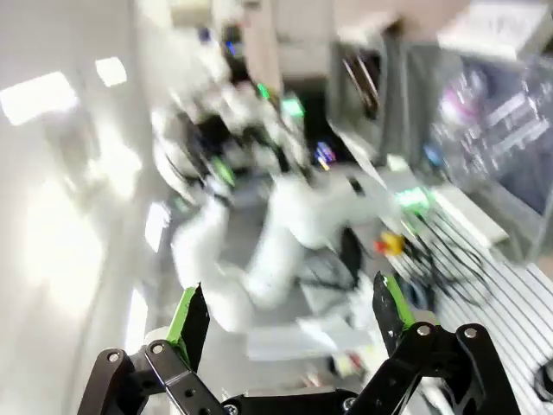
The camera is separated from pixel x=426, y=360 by 3.6 in.
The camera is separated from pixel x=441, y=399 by 25.0 in.
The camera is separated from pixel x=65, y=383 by 62.1 in.
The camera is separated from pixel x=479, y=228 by 13.5 in.
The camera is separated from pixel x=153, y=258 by 161.9 in.
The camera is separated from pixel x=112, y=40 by 139.3 in.
